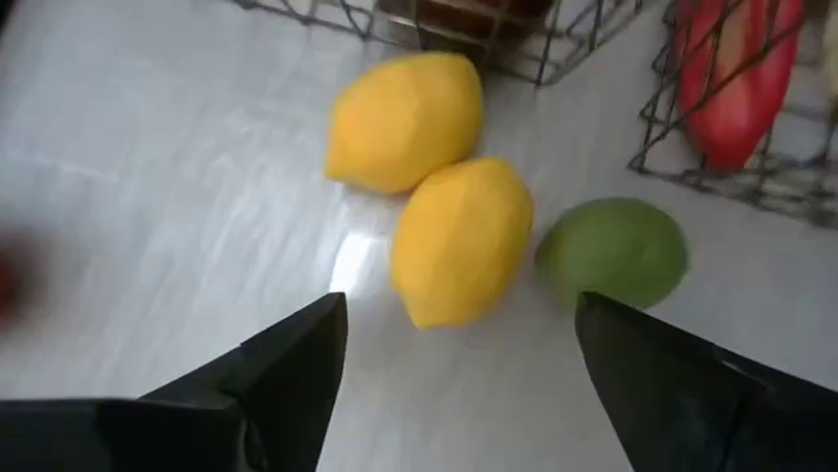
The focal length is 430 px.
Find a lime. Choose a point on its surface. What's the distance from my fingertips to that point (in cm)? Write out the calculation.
Where the fingertips would meet: pixel (462, 314), depth ~ 11.0 cm
Lime: pixel (612, 252), depth ~ 15.4 cm
Ahead = object depth - fingertip depth = 15.4 - 11.0 = 4.4 cm
Right of the fingertips ~ 5.9 cm
Down from the fingertips ~ -1.5 cm
Distance = sqrt(ahead**2 + right**2 + down**2) = sqrt(4.4**2 + 5.9**2 + (-1.5)**2) = 7.5 cm
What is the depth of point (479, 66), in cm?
20.2
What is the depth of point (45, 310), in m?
0.189
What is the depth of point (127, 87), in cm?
20.0
